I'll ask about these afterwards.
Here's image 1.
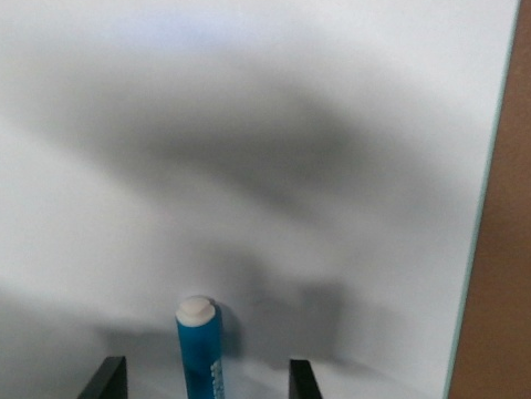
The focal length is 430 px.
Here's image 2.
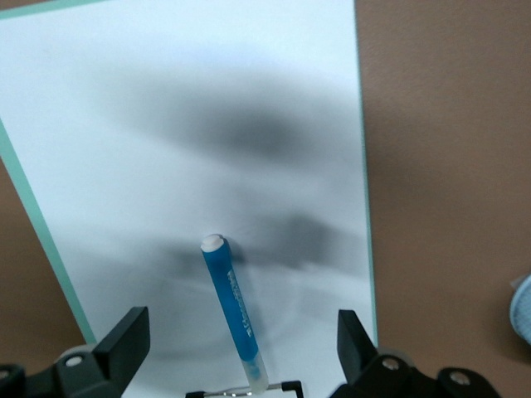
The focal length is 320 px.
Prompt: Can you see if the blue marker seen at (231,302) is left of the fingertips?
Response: Yes

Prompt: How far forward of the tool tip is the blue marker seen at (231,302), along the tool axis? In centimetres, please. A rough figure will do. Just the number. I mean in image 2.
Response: 5

